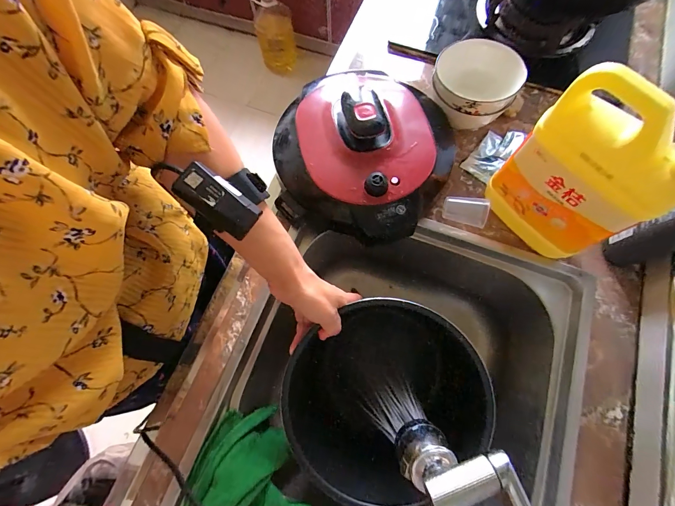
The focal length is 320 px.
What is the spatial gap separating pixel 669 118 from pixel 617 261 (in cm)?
24.5

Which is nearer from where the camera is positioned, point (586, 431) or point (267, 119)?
point (586, 431)

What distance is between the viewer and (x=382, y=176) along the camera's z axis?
1.331ft

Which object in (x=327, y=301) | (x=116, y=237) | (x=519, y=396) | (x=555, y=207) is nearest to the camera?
(x=116, y=237)

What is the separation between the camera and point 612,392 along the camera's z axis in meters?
0.403

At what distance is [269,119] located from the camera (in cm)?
149.2

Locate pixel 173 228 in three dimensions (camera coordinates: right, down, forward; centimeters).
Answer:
(-18.4, -2.8, 36.0)

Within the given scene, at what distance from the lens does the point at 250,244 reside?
0.322 meters

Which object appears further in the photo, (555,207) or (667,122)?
(555,207)

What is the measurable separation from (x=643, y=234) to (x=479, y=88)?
0.986 feet

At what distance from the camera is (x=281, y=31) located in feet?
4.834

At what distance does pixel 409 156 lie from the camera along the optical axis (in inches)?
17.08

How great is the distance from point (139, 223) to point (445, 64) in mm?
495

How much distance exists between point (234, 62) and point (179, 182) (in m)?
1.606

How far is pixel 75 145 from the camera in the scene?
8.57 inches

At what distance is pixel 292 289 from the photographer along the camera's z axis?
329 mm

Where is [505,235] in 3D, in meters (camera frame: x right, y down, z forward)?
(0.250, -0.026, 0.478)

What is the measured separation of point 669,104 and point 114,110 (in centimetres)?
43.6

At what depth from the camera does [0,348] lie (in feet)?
0.593

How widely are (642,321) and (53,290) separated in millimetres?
636

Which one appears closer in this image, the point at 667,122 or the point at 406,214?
the point at 667,122

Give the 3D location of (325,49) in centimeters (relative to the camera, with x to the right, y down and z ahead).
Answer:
(-6.0, -101.5, 159.1)

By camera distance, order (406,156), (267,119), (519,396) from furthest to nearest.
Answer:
1. (267,119)
2. (519,396)
3. (406,156)
